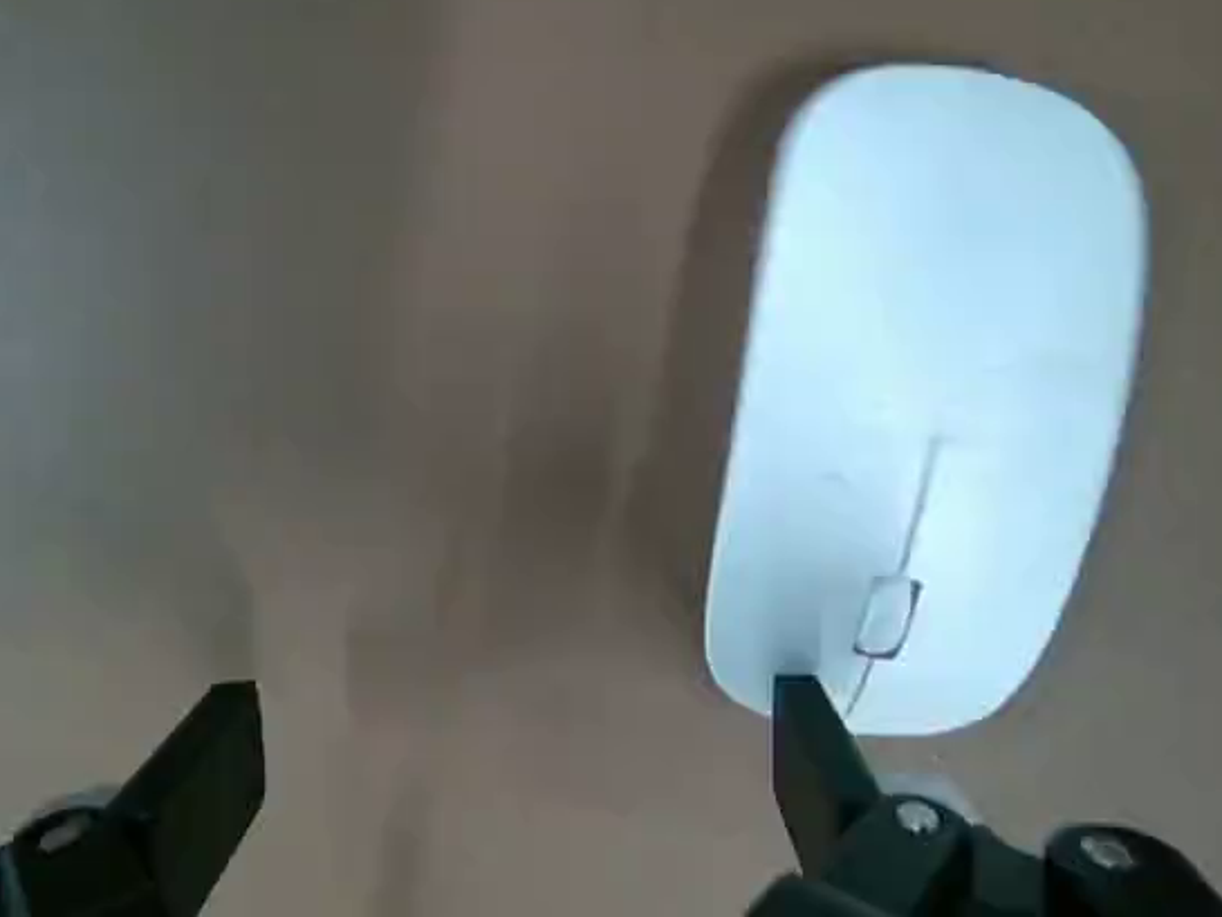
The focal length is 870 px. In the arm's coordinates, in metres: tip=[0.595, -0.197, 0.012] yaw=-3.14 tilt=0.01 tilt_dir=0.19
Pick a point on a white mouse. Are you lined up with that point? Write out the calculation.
White mouse: pixel (951, 279)
Spot straight below the gripper: (526, 674)
Offset right in the picture ~ 0.068 m
Offset up in the picture ~ 0.073 m
Picture right, in the arm's axes = (cos(yaw), sin(yaw)) = (cos(-3.14), sin(-3.14)) = (-1.000, -0.002)
Picture up, in the arm's axes = (-sin(yaw), cos(yaw)) = (0.002, -1.000)
Move = offset right * picture right + offset up * picture up = 0.068 * (-1.000, -0.002) + 0.073 * (0.002, -1.000) = (-0.068, -0.073) m
New position = tip + move = (0.595, -0.197) + (-0.068, -0.073) = (0.527, -0.270) m
Distance to move = sqrt((-0.068)**2 + (-0.073)**2) = 0.100 m
Lined up (within 0.02 m)? 0.100 >= 0.02, so no
